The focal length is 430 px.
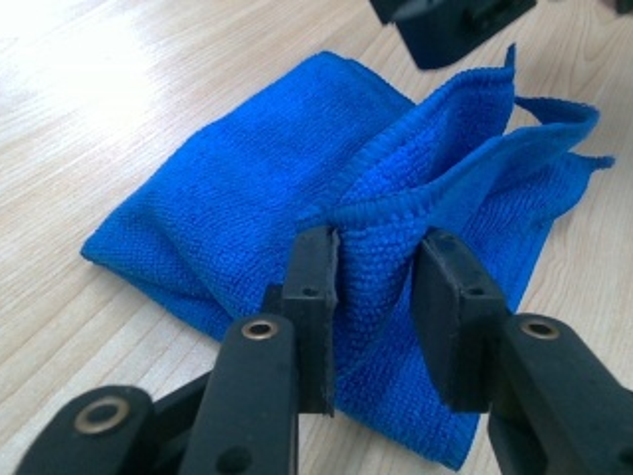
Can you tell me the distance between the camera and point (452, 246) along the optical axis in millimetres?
88

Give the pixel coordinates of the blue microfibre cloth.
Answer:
[305, 198]

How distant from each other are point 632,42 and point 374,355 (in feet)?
1.051

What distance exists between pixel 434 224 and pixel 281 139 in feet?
0.324

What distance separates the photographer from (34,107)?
0.208 metres

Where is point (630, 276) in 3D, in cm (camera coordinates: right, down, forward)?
(13.4, 1.7, 17.9)

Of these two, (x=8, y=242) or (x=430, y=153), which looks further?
(x=8, y=242)

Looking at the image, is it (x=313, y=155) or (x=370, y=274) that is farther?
(x=313, y=155)

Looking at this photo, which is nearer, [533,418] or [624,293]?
[533,418]

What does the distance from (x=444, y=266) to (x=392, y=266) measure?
1.5 cm

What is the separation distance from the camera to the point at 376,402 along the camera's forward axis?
0.124m

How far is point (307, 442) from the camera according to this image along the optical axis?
0.432ft

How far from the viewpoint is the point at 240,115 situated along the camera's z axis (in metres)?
0.185

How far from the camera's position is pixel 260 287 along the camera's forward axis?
0.422ft

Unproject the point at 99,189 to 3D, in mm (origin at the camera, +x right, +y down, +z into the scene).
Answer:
(-91, -20, 183)

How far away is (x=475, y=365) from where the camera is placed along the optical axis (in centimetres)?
7.4

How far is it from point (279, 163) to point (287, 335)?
0.115 m

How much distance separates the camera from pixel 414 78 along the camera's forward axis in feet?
0.814
